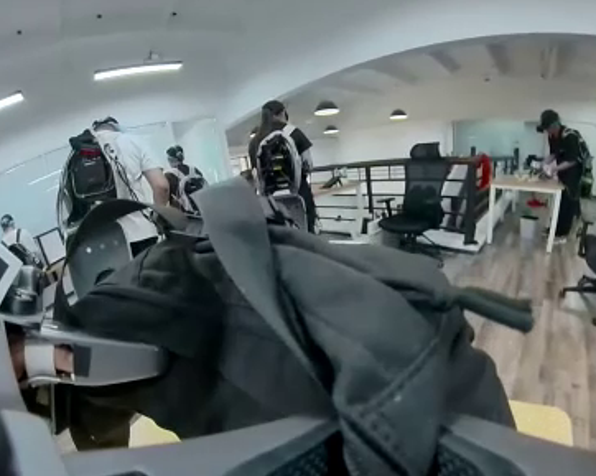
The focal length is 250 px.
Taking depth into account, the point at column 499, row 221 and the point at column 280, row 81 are 4.0 metres apart.
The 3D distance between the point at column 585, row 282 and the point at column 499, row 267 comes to 0.8 metres.
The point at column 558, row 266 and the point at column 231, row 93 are 5.9 metres apart.
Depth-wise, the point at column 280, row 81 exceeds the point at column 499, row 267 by 1.8 metres.
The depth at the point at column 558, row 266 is 1.6 metres.
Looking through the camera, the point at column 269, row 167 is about 1.9 metres away.
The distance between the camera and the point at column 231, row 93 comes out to 4.8 metres.
